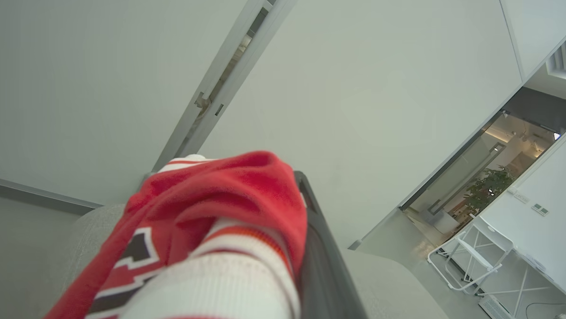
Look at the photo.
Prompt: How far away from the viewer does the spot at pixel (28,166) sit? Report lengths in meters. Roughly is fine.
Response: Roughly 0.50 meters.

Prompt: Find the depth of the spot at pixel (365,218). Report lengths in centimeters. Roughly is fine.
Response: Around 105 centimeters.

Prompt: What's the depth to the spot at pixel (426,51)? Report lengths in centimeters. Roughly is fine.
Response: Looks like 67 centimeters.

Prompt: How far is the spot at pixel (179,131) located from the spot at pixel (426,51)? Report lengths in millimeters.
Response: Just about 725 millimeters.

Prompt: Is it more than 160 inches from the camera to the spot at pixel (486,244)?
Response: no

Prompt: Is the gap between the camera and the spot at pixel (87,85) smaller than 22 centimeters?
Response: no

